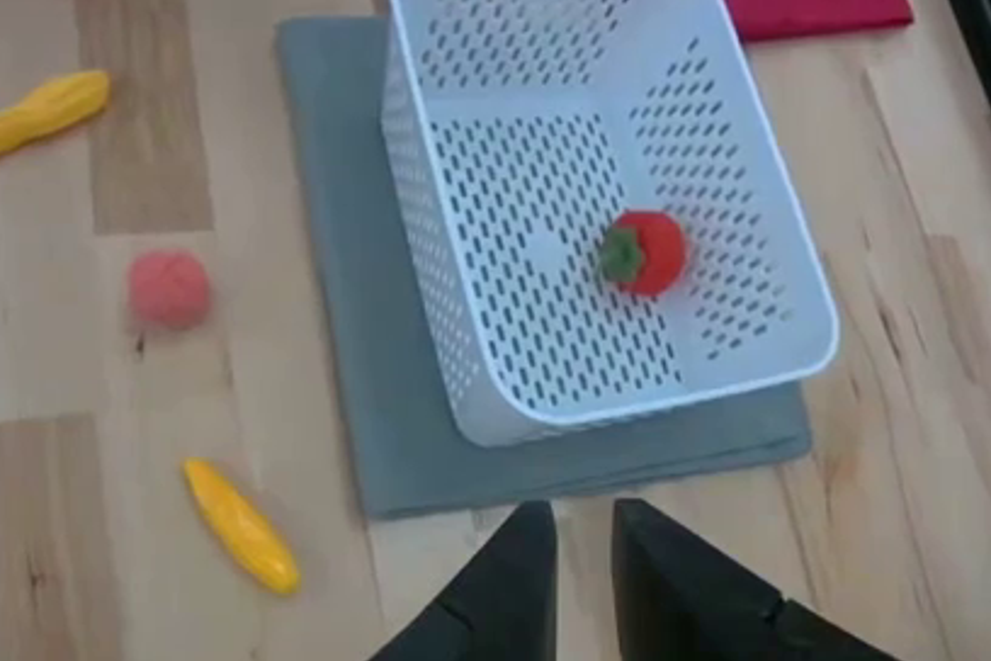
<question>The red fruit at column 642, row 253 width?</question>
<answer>about 4 centimeters</answer>
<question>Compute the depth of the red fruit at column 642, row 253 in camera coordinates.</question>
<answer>about 35 centimeters</answer>
